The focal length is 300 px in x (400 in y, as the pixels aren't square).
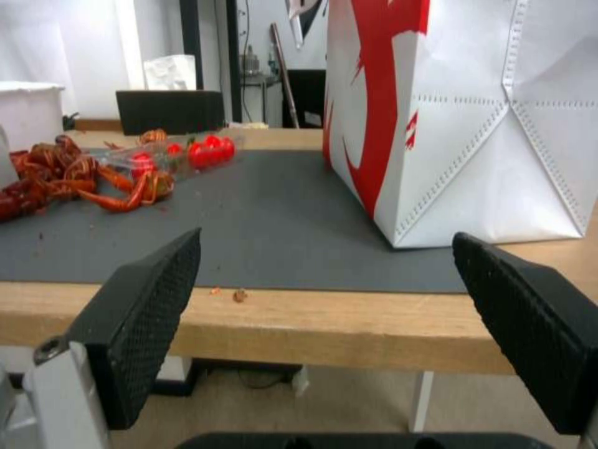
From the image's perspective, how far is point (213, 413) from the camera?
3.544 feet

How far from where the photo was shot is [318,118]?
2.608m

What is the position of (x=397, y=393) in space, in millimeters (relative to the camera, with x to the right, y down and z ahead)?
(371, 486, 1152)

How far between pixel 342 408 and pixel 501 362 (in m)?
1.027

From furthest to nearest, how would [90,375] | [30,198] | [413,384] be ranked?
[413,384] → [30,198] → [90,375]

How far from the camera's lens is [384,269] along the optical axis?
0.791 feet

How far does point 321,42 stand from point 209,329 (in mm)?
2719

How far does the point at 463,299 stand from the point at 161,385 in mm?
1198

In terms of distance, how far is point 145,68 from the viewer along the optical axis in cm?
73.8

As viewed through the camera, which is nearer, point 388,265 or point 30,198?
point 388,265

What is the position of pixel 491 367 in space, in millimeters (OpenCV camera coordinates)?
(116, 65, 182)

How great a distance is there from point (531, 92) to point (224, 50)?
131.9 cm

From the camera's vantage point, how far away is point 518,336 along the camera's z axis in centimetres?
8.4

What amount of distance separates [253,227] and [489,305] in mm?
234

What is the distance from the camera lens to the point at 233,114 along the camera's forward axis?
4.741 feet

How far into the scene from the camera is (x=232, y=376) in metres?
1.202

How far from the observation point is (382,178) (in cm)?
27.1

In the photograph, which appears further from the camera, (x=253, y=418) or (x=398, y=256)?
(x=253, y=418)

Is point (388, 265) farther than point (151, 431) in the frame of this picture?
No

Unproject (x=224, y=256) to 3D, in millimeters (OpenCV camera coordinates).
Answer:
(-65, 21, 259)

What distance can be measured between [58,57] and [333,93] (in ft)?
2.671

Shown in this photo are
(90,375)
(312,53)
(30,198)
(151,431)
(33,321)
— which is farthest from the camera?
(312,53)

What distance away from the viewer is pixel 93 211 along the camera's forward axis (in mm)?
335
